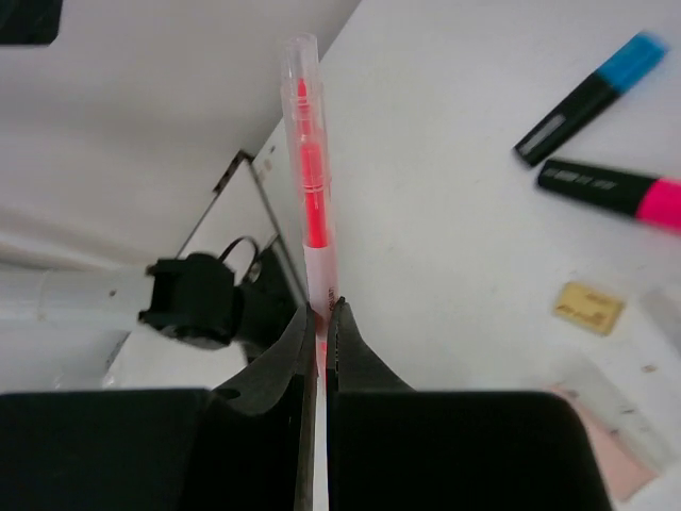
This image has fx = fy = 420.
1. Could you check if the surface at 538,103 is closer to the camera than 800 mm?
Yes.
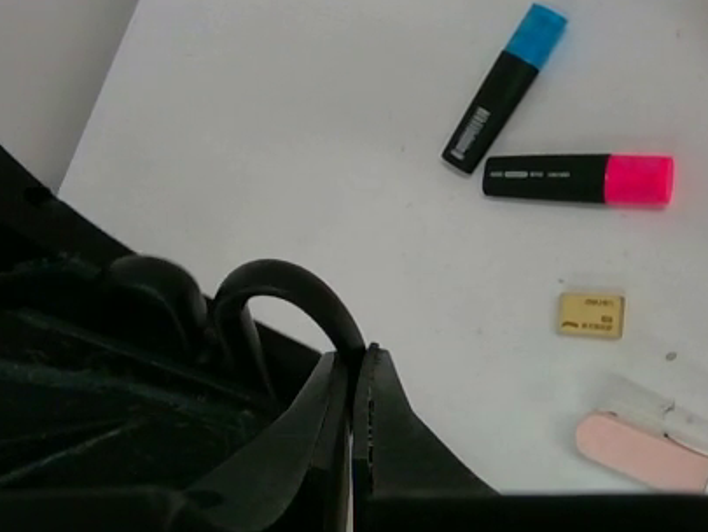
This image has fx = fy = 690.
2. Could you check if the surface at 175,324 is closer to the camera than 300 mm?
Yes.
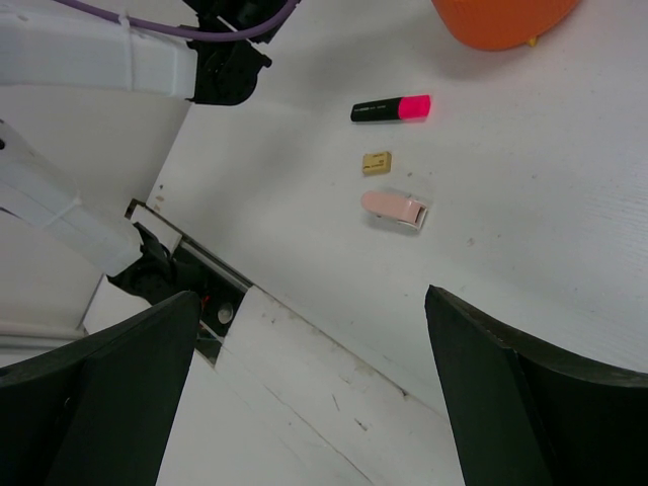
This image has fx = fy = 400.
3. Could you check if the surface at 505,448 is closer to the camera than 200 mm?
Yes.
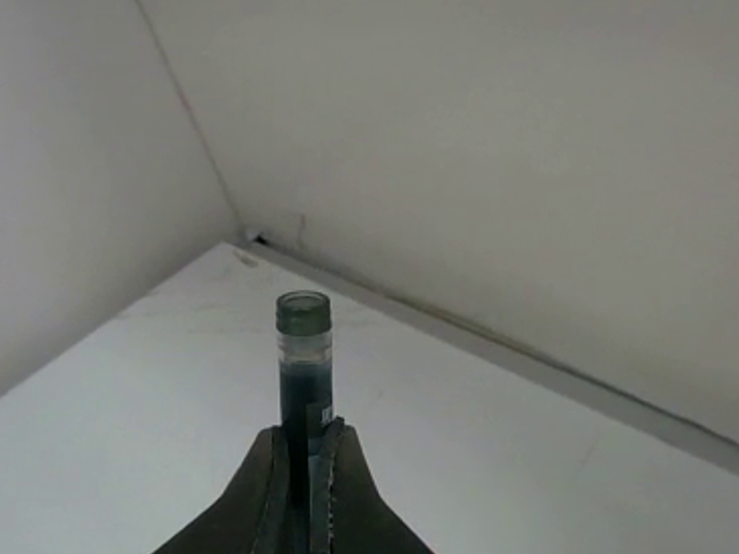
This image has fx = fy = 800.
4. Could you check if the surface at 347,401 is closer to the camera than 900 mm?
Yes.
